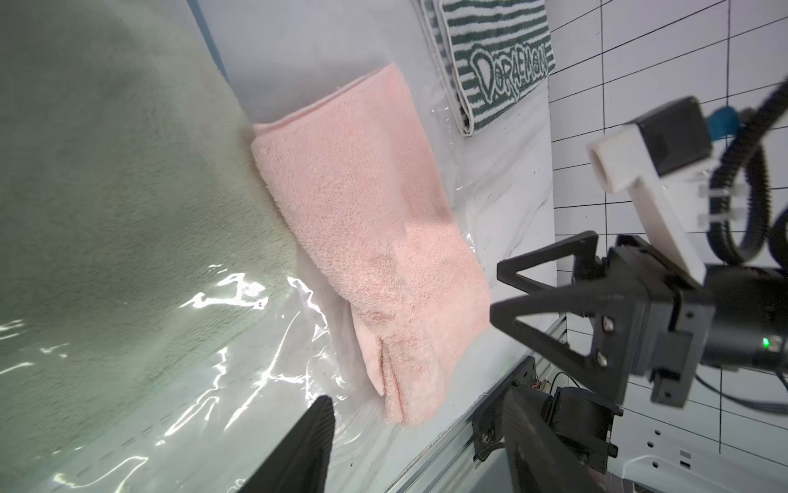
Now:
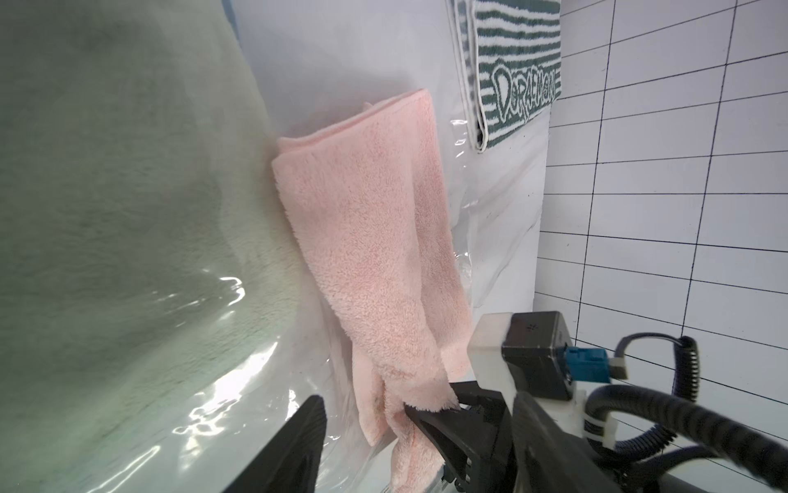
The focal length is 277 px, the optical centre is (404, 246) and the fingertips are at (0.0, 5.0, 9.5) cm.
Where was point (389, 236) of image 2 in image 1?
[364, 202]
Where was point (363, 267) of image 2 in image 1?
[338, 228]
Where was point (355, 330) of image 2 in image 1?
[339, 283]
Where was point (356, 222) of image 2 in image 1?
[331, 191]
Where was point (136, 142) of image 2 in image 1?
[147, 152]
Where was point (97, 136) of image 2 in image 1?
[120, 152]
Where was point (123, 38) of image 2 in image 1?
[132, 81]
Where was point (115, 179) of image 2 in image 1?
[134, 182]
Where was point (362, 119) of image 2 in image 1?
[329, 100]
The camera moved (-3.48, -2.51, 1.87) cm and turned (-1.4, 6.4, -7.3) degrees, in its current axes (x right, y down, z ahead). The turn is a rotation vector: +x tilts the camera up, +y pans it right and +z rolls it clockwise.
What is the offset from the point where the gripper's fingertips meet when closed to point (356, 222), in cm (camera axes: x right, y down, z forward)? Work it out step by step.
In image 1: (331, 191)
Lens distortion: small
Without the rotation = (331, 191) rotated by (1.4, -6.4, 7.3) degrees = (305, 171)
Parallax in x = 305 - 356 = -51 px
Pixels from centre = 305 - 404 = -99 px
Depth = (focal length * move right - pixels from centre * move ahead) / parallax = (277 * (-3.48) - (-99) * 1.87) / (-51) = (-963.96 - (-185.13)) / (-51) = -778.83 / (-51) = 15.3 cm
Right of the camera = (x - centre x) * depth / focal length = (356 - 404) * 15.3 / 277 = -2.7 cm
Down from the camera = (y - centre y) * depth / focal length = (222 - 246) * 15.3 / 277 = -1.3 cm
Offset = (right, down, depth) - fingertips = (-2.7, -1.3, 15.3) - (0.0, 5.0, 9.5) = (-2.7, -6.3, 5.8) cm
Would the fingertips close on that exact spot? no
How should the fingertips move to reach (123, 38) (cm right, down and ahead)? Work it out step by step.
In image 1: (132, 81)
Lens distortion: small
Without the rotation = (132, 81) rotated by (1.4, -6.4, 7.3) degrees = (86, 9)
Parallax in x = 86 - 123 = -37 px
Pixels from centre = 86 - 404 = -318 px
Depth = (focal length * move right - pixels from centre * move ahead) / parallax = (277 * (-3.48) - (-318) * 1.87) / (-37) = (-963.96 - (-594.66)) / (-37) = -369.3 / (-37) = 10.0 cm
Right of the camera: about -10.2 cm
Down from the camera: about -7.0 cm
Offset = (right, down, depth) - fingertips = (-10.2, -7.0, 10.0) - (0.0, 5.0, 9.5) = (-10.2, -12.0, 0.5) cm
Would the fingertips close on that exact spot? no
